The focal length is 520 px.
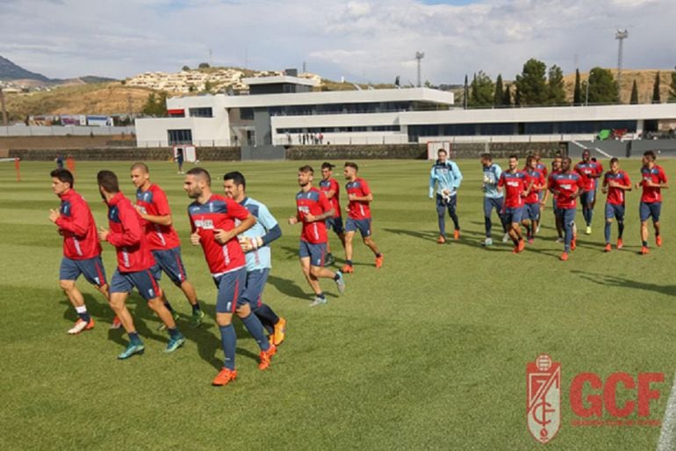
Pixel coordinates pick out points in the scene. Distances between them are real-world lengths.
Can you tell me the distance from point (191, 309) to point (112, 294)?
6.80 ft

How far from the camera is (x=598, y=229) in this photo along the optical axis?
1423 cm

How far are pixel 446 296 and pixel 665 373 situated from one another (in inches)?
135

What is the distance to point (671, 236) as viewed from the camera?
12.9 m

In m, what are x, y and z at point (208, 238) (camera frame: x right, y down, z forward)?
(-1.38, 0.14, 5.58)

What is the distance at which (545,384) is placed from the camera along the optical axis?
541 centimetres

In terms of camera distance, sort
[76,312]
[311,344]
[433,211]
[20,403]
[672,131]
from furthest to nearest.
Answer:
[672,131], [433,211], [76,312], [311,344], [20,403]

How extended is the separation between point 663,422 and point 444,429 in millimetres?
1951

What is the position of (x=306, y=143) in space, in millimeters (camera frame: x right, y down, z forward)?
(-4308, -11287, 72562)

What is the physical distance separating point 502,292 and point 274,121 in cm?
7028

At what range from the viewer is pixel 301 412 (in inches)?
196

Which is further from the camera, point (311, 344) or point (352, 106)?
point (352, 106)

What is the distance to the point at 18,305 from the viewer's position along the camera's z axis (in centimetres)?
870

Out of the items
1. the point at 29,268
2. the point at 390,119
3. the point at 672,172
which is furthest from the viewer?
the point at 390,119

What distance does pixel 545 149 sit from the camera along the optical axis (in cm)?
5197

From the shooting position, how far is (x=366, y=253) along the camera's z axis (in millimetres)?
12125

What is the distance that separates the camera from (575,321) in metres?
7.11

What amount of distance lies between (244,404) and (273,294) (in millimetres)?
4011

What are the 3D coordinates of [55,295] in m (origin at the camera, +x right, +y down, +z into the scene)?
(-4.95, 1.23, 9.21)

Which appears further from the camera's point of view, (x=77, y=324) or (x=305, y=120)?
(x=305, y=120)

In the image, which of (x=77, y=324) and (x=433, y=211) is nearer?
(x=77, y=324)

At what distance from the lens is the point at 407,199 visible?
70.4 ft

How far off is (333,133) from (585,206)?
61.7 metres
